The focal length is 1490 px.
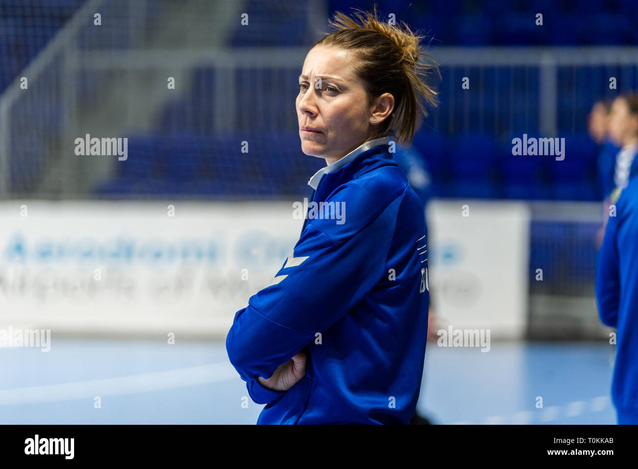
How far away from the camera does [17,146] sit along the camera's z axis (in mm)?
16109

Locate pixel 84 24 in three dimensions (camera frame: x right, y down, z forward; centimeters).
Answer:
(-276, -247, 1753)

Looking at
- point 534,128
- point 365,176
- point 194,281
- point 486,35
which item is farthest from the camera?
point 486,35

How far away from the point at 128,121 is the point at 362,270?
16037mm

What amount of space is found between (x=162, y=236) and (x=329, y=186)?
11571 mm

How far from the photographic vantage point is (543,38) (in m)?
21.2

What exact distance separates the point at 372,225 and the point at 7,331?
11.9m

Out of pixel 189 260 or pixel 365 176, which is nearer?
pixel 365 176

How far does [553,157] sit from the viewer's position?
61.7ft

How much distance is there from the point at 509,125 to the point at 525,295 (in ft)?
11.0

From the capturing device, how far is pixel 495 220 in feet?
48.9

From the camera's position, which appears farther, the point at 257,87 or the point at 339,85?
the point at 257,87

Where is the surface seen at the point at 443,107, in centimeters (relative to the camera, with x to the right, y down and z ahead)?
(149, -152, 1786)

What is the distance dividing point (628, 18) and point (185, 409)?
41.0ft

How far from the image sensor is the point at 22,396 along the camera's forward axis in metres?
10.6

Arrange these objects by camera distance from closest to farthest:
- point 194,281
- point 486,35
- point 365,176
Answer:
1. point 365,176
2. point 194,281
3. point 486,35

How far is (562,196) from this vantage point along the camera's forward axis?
17.9 m

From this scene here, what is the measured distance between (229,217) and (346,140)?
11660mm

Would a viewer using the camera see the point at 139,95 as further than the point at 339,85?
Yes

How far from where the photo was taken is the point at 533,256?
15.5 m

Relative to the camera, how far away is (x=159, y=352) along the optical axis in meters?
13.6

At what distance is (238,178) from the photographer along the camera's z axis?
17.2 metres

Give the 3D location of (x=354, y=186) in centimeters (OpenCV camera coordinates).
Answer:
(7, -9, 298)
